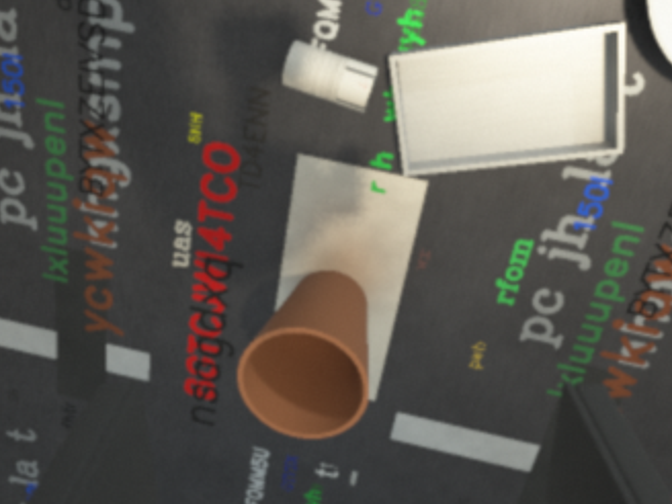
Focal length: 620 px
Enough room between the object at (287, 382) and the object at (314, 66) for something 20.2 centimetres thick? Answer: No.
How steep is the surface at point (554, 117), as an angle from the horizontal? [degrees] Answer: 0°.
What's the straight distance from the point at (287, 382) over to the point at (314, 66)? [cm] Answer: 19.4 centimetres.
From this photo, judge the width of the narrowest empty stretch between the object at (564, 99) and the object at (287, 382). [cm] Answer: 8.4 centimetres.
